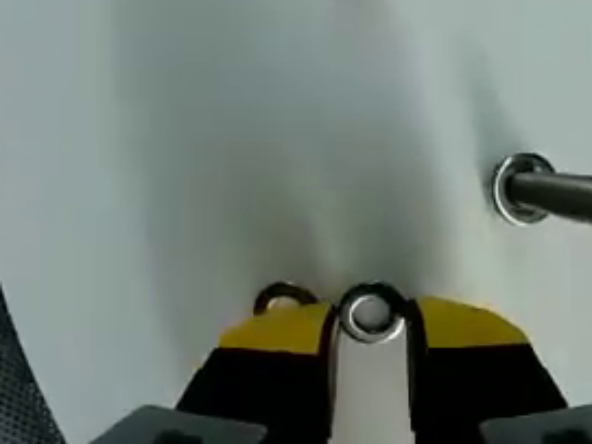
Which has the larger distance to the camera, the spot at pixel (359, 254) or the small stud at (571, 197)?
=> the spot at pixel (359, 254)
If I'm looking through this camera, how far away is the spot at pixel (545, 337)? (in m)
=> 0.127 m
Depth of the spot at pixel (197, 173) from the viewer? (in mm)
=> 133 mm
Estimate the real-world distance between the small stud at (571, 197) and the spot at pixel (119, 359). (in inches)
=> 5.6 in
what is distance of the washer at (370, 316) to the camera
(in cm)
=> 13.0 cm
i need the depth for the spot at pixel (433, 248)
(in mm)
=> 127 mm
